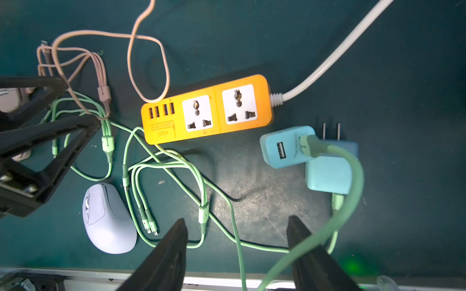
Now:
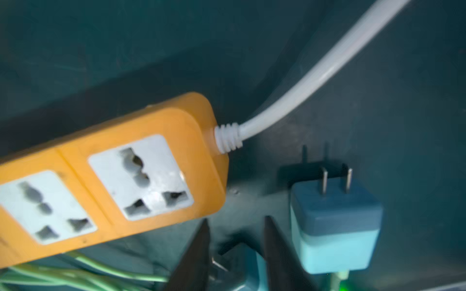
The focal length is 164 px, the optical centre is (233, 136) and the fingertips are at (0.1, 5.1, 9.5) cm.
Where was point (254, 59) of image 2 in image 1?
[293, 69]
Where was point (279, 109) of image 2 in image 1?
[303, 85]
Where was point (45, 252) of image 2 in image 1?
[186, 138]
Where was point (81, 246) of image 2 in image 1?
[202, 135]
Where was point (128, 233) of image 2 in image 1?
[224, 131]
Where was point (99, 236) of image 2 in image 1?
[211, 130]
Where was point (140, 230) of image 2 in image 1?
[229, 130]
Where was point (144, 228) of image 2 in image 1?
[232, 129]
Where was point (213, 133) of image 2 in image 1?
[270, 94]
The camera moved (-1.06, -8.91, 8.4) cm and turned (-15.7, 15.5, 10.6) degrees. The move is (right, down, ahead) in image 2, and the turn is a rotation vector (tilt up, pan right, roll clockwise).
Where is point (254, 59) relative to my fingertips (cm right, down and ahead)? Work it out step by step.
Match in image 1: (293, 69)
Lens distortion: small, but non-square pixels can throw off triangulation
Depth by eye: about 8.5 cm
Right of the camera: about 1.1 cm
Down from the camera: about -3.7 cm
Offset = (right, down, depth) - fingertips = (1.1, -3.7, 8.5) - (0.1, 5.1, 9.5) = (1.0, -8.8, -1.0) cm
Between the fingers? no
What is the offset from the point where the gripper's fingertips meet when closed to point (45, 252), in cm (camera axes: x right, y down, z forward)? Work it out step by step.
Match in image 1: (186, 138)
Lens distortion: small
With the camera's turn undone = (186, 138) rotated by (15.7, -15.5, -10.6) degrees = (127, 104)
Disparity in y = 104 - 252 = -148 px
Pixels from centre = 104 - 136 = -32 px
Depth = (focal length * move down - pixels from centre * move ahead) / disparity = (164 * (-8.91) - (-32) * 8.4) / (-148) = (-1461.24 - (-268.8)) / (-148) = -1192.44 / (-148) = 8.1 cm
Right of the camera: about -9.3 cm
Down from the camera: about 5.3 cm
Offset = (right, down, depth) - fingertips = (-9.3, 5.3, 8.1) - (0.1, 5.1, 9.5) = (-9.4, 0.2, -1.4) cm
Between the fingers? no
